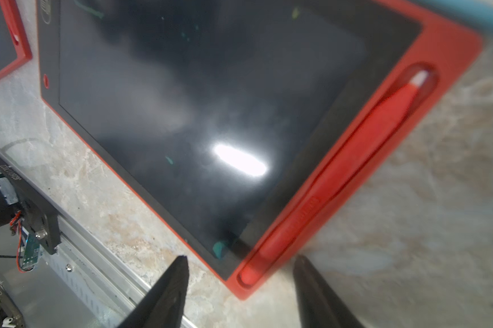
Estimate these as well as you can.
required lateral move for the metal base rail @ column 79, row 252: Left
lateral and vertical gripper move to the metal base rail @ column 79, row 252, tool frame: 19.6 cm to the left / 10.7 cm down
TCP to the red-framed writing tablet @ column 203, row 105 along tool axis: 3.1 cm
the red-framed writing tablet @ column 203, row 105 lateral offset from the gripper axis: 2.1 cm to the left
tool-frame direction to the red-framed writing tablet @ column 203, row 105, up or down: Up
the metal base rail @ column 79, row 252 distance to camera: 22.5 cm
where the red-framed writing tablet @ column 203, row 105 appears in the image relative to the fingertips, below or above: Above
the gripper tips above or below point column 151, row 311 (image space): Above
